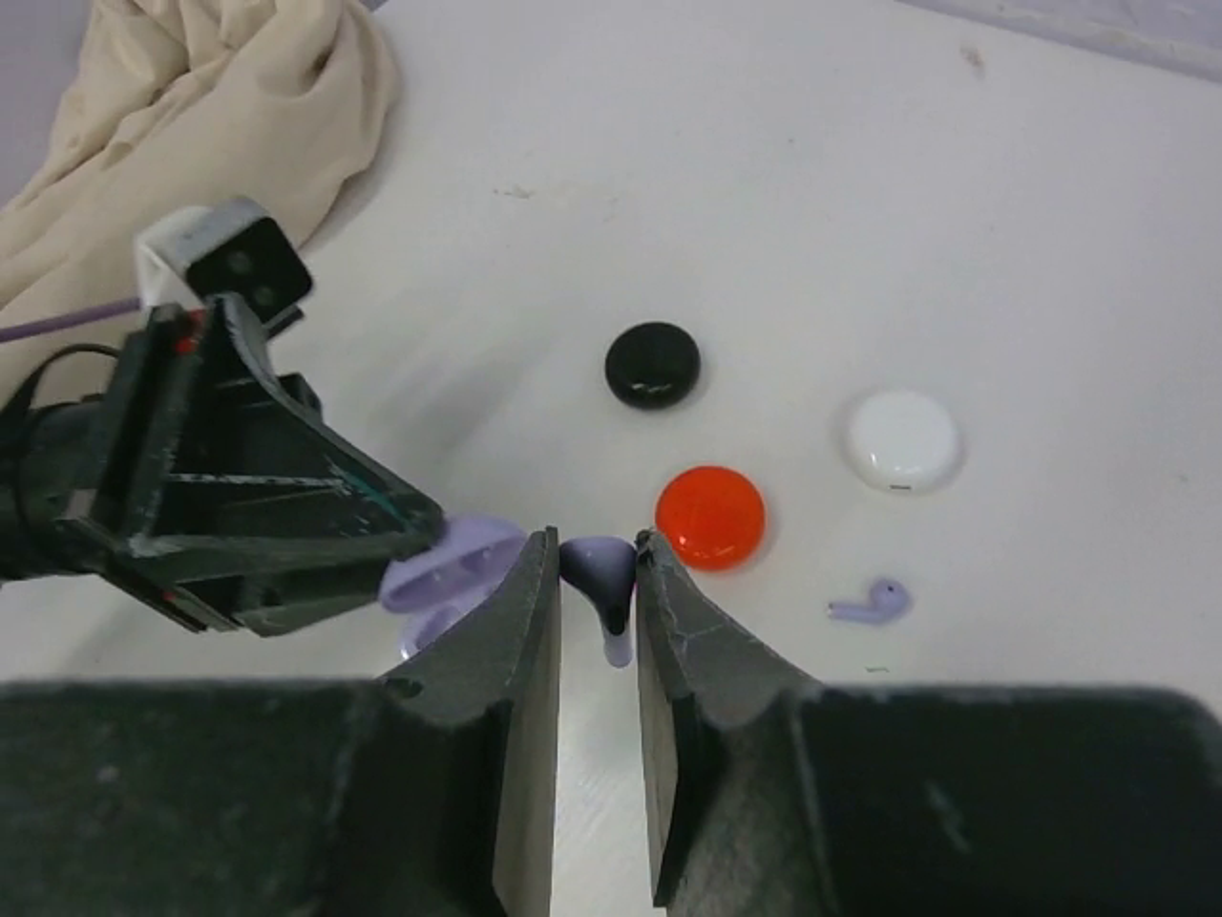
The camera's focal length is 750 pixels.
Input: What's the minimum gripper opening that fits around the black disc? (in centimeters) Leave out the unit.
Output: 4.7
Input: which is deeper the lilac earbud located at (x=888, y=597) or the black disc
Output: black disc
